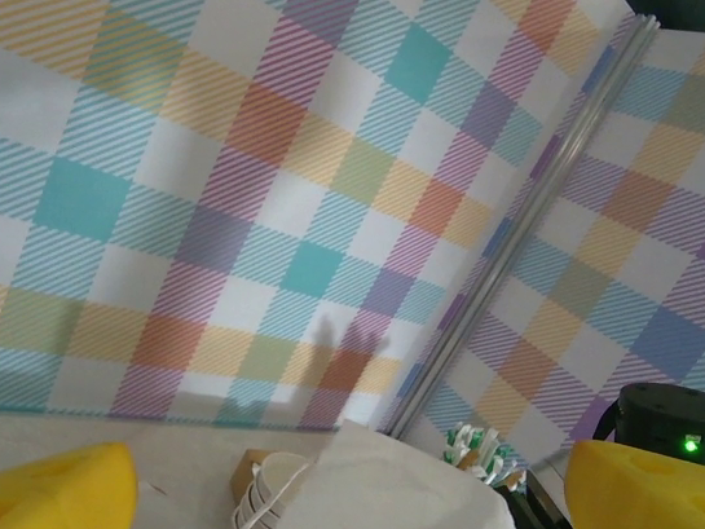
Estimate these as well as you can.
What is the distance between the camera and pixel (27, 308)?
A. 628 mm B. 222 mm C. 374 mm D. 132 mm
A

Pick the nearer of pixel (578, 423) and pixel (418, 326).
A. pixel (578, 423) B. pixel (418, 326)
A

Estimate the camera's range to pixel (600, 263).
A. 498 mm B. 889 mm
B

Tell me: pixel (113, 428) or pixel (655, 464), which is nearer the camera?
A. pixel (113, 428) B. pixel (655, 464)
B

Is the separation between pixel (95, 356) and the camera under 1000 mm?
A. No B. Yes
B

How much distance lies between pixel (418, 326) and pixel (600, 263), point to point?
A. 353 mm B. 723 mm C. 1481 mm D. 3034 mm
A

